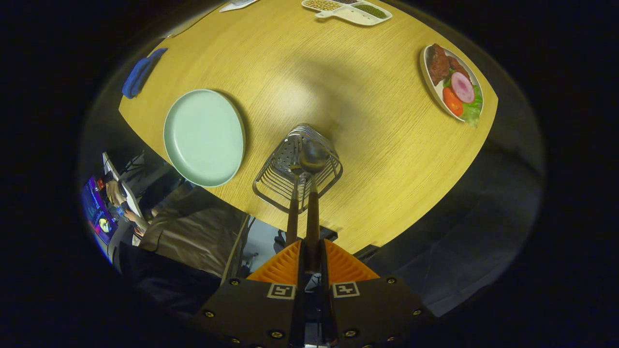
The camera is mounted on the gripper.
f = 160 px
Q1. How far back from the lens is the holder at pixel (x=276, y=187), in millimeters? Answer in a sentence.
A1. The camera is separated from the holder at pixel (x=276, y=187) by 289 mm.

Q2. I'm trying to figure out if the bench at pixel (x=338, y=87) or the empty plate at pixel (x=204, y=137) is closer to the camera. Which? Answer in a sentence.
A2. Between the bench at pixel (x=338, y=87) and the empty plate at pixel (x=204, y=137), the one closer to the camera is the bench.

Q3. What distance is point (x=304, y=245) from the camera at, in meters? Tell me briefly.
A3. The distance between the lens and point (x=304, y=245) is 0.129 m.

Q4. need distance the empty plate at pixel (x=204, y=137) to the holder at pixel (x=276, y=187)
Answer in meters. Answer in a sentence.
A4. As the crow flies, the empty plate at pixel (x=204, y=137) to the holder at pixel (x=276, y=187) is 0.183 m.

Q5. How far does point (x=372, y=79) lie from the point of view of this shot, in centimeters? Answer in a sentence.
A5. From the viewpoint of this photo, point (x=372, y=79) is 18.6 cm away.

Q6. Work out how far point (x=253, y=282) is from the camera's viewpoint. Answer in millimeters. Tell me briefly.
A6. The depth of point (x=253, y=282) is 67 mm.

